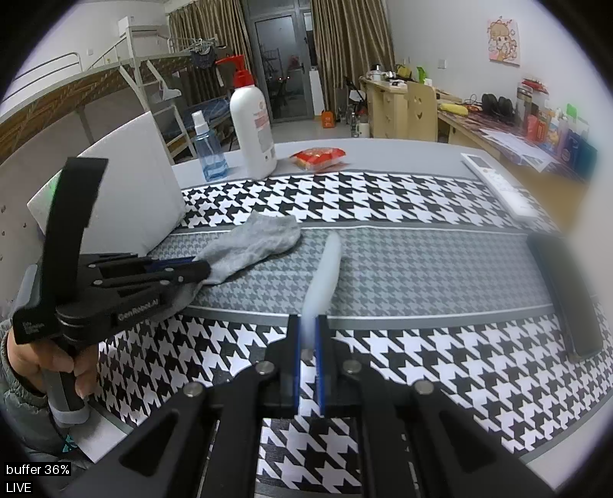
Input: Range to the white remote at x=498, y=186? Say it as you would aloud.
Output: twenty-four centimetres
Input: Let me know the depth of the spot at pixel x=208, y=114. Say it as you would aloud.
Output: two hundred fifty-five centimetres
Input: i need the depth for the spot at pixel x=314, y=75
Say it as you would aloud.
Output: two hundred seventy-six centimetres
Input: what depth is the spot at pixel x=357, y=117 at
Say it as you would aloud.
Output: two hundred forty centimetres
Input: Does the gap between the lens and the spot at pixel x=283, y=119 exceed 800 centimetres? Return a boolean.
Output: false
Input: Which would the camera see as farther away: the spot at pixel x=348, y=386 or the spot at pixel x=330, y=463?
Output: the spot at pixel x=330, y=463
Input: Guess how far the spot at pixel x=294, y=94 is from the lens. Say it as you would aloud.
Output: three hundred nine centimetres
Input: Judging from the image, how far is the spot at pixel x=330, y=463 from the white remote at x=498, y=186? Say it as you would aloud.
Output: thirty-eight centimetres
